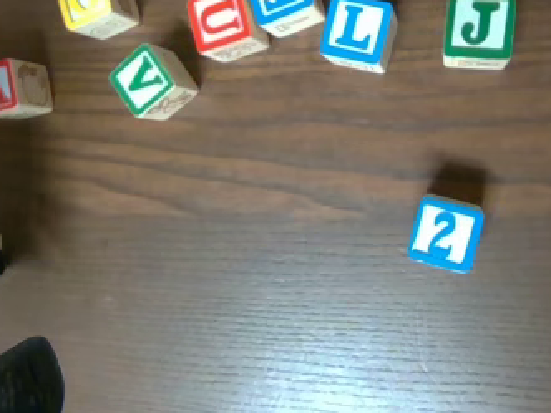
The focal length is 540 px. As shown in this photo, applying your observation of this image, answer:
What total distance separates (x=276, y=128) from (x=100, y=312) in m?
0.160

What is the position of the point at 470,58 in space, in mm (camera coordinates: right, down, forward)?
(89, -67, 236)

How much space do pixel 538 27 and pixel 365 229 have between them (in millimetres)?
134

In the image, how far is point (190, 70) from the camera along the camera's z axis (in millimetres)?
311

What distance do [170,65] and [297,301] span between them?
0.481 ft

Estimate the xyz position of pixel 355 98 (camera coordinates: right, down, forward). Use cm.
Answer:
(4.3, -5.8, 28.3)

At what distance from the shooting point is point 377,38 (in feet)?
0.809

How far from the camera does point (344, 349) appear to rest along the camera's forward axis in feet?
0.976

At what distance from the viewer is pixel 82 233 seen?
34.4cm

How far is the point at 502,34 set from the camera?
229 mm

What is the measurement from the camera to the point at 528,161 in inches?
10.17

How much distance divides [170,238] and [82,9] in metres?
0.137

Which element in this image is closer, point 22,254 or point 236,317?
point 236,317

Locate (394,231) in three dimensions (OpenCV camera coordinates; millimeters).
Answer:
(63, 13, 283)

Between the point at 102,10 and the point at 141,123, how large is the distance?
6.7cm

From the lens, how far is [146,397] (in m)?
0.340

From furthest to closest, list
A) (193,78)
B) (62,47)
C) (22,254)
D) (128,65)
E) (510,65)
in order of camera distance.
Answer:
(22,254) > (62,47) > (193,78) > (128,65) > (510,65)

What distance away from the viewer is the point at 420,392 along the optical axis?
0.287 meters

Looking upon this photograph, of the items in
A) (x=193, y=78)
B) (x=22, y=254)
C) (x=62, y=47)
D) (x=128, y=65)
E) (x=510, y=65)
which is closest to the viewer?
(x=510, y=65)

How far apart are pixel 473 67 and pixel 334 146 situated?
0.270ft

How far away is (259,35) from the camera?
27.8cm

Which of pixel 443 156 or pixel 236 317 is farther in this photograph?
pixel 236 317

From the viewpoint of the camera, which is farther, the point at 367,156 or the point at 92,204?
the point at 92,204
